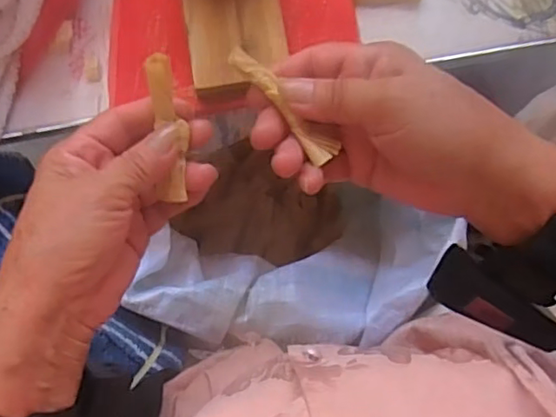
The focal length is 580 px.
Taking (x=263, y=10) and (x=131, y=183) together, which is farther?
(x=263, y=10)

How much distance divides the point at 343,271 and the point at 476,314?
0.626 ft

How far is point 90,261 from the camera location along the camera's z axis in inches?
10.19

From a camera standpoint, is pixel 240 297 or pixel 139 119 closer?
pixel 139 119

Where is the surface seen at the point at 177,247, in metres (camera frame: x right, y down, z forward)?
(-0.083, 0.032, 0.473)

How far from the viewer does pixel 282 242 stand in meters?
0.645

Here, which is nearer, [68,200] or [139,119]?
[68,200]

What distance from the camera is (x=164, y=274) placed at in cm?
46.4

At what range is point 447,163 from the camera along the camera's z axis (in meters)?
0.271

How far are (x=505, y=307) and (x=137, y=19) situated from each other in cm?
28.2

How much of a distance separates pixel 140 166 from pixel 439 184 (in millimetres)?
148

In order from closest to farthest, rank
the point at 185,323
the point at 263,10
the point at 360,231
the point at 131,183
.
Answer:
the point at 131,183
the point at 263,10
the point at 185,323
the point at 360,231

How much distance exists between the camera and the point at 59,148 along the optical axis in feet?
0.959

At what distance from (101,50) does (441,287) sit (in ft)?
0.848

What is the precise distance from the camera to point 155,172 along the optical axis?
291 millimetres

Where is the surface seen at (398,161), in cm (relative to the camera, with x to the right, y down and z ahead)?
(5.7, -2.3, 27.9)

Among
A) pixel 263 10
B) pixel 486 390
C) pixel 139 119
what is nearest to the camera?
pixel 486 390

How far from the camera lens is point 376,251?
1.772ft

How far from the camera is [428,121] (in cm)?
25.6

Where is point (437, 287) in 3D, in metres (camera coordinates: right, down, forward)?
(0.087, 0.043, 0.321)

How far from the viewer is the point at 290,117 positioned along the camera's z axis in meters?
0.291

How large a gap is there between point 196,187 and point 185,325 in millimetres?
155

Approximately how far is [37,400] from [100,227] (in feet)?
0.276
